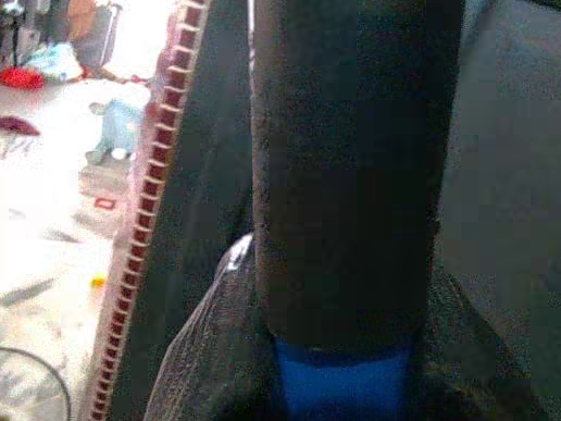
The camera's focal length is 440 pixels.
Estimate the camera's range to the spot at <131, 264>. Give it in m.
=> 0.417 meters
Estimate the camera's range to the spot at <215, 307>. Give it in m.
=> 0.067 meters
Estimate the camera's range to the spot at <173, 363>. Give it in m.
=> 0.063 meters
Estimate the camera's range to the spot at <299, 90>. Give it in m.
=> 0.054 meters
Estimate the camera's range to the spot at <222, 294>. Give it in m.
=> 0.069 meters
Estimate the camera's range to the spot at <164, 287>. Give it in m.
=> 0.433 meters
